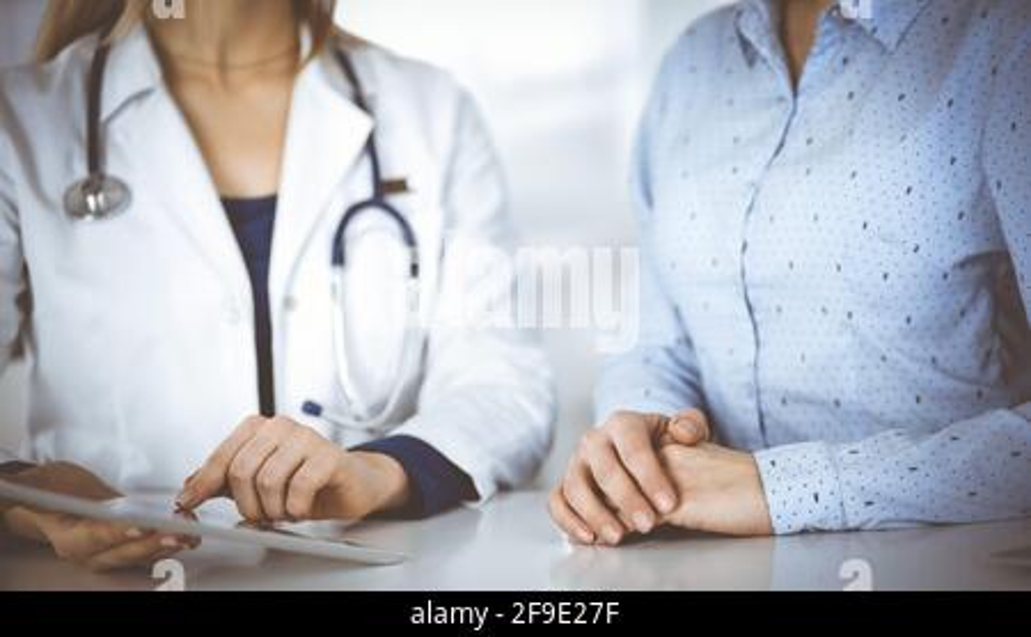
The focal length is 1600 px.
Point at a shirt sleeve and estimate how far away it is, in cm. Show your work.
Pixel: (656, 315)
Edge pixels: (651, 411), (674, 53)
Apparent span = sqrt((674 - 651)**2 + (411 - 53)**2) = 359 px
Real span ~ 25.0 cm
Depth = focal length * real span / apparent span = 1600 * 25.0 / 359 = 111.4 cm
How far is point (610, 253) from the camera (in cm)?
112.8
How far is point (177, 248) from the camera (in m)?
1.053
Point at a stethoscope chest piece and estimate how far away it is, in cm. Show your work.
Pixel: (97, 198)
Edge pixels: (65, 202), (131, 193)
Apparent span = sqrt((131 - 65)**2 + (202 - 193)**2) = 67 px
Real span ~ 4.4 cm
Depth = focal length * real span / apparent span = 1600 * 4.4 / 67 = 105.1 cm
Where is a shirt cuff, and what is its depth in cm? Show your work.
Pixel: (425, 475)
Edge pixels: (381, 438), (459, 502)
Apparent span = sqrt((459 - 381)**2 + (502 - 438)**2) = 101 px
Real span ~ 6.7 cm
Depth = focal length * real span / apparent span = 1600 * 6.7 / 101 = 106.1 cm
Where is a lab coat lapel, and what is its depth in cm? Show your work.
Pixel: (168, 156)
Edge pixels: (115, 44), (234, 289)
Apparent span = sqrt((234 - 115)**2 + (289 - 44)**2) = 272 px
Real span ~ 18.1 cm
Depth = focal length * real span / apparent span = 1600 * 18.1 / 272 = 106.5 cm
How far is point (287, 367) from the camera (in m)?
1.070
